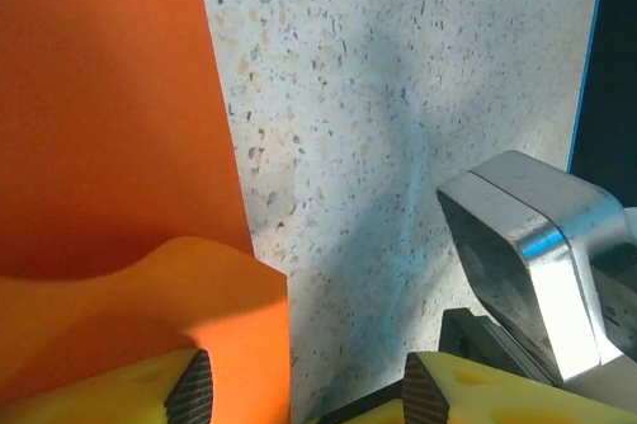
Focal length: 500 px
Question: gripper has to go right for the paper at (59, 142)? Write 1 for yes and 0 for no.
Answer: 0

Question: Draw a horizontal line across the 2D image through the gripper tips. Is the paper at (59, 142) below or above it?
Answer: above

